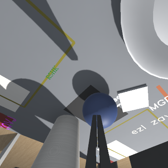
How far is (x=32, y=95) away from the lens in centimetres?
21.0

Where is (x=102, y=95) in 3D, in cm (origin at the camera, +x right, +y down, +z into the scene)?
(3.1, 2.0, 15.8)

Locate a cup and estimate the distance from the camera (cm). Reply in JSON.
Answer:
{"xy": [60, 145], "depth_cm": 17.1}

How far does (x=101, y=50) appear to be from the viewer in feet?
0.486

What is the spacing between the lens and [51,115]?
0.785ft

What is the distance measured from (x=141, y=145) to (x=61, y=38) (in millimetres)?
362

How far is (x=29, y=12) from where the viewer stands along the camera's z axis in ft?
0.434

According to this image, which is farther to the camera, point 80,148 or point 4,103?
point 80,148

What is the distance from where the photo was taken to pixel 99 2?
0.118 m

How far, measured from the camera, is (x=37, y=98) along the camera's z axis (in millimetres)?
213

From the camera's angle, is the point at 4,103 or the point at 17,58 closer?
the point at 17,58

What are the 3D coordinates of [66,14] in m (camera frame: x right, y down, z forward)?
(-0.021, -0.089, 0.129)

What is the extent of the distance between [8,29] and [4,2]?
29 mm

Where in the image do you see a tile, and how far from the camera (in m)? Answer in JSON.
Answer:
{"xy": [134, 98], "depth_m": 0.187}

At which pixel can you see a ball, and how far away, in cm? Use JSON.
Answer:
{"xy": [101, 108], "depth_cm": 14.4}

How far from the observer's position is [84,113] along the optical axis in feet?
0.524

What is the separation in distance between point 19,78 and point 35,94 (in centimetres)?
4.1

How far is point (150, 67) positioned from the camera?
136 millimetres

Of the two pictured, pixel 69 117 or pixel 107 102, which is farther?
pixel 69 117

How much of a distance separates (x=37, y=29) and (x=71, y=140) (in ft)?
0.621
